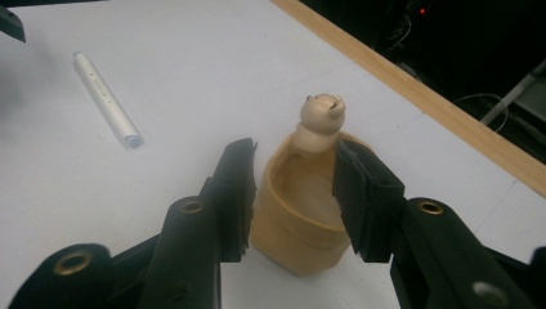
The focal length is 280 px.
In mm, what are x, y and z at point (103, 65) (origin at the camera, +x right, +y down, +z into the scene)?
(-187, -99, 308)

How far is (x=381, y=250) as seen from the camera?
0.080 m

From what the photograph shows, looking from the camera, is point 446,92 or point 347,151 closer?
point 347,151

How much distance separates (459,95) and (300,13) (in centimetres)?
130.8

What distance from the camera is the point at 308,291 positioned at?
0.625ft

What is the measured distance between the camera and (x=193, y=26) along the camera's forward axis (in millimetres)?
395

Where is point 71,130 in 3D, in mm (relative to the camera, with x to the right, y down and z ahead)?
(-177, -21, 244)

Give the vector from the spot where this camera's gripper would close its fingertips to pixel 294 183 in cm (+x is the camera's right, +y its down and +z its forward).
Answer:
(0.5, 1.2, 6.5)

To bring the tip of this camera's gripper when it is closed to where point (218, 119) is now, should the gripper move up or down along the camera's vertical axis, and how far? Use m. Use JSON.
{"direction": "up", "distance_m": 0.042}

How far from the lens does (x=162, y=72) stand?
31.6 cm

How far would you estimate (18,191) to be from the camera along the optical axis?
0.662ft

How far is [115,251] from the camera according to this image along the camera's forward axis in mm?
186

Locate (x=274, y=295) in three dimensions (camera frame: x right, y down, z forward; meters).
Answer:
(0.002, 0.094, 0.185)

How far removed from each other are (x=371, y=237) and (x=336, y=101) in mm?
100

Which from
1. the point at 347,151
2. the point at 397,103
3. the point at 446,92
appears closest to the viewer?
the point at 347,151

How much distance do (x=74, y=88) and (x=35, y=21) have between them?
0.145 meters

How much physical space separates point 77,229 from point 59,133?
99 millimetres

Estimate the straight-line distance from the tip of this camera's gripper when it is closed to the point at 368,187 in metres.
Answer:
0.040

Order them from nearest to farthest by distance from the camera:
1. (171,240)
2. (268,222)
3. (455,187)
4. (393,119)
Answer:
1. (171,240)
2. (268,222)
3. (455,187)
4. (393,119)

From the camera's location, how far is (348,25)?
1.577 meters

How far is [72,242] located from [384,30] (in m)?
1.747

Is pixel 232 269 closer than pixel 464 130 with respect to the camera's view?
Yes

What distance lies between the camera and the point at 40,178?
0.211 m

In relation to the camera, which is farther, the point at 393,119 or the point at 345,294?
the point at 393,119

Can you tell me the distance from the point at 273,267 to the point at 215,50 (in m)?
0.280

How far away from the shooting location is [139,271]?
0.063m

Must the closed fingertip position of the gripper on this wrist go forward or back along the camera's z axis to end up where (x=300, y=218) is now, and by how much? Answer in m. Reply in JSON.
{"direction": "forward", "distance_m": 0.026}
